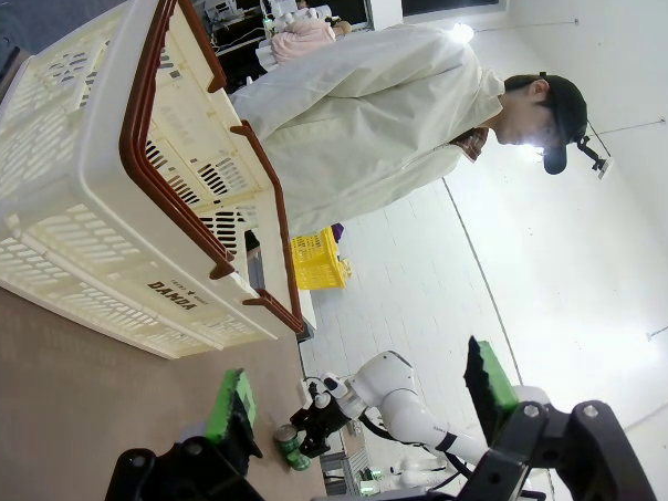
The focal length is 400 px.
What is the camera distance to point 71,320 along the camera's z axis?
0.354m

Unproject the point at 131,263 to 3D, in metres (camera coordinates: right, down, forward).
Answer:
(-0.162, 0.010, 0.293)

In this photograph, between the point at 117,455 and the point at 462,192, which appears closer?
the point at 117,455

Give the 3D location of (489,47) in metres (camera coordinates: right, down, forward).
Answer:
(2.538, -3.345, 5.648)

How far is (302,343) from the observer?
483.5 centimetres

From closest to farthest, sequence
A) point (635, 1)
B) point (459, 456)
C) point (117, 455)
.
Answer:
point (117, 455)
point (459, 456)
point (635, 1)

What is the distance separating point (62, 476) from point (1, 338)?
0.447 ft

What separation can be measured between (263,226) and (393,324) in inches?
167.82

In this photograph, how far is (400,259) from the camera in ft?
16.249

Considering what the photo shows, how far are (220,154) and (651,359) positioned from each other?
5.376m

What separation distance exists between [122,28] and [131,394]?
0.395 meters

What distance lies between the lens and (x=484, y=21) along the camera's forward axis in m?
5.628

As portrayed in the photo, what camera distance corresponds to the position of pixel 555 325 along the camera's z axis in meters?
4.204

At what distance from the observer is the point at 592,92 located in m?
4.616

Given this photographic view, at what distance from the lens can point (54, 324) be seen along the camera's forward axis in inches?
12.89

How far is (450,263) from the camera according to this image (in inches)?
188.43

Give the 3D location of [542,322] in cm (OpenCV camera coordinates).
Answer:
(247.0, 85.1, 426.1)

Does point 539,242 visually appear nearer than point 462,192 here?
Yes

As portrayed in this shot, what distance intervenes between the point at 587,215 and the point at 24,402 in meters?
5.655

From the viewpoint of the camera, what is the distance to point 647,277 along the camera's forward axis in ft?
13.262

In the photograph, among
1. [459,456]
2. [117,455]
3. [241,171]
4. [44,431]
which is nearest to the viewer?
[44,431]

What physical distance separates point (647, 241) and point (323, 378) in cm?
535.2

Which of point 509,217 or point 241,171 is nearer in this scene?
point 241,171
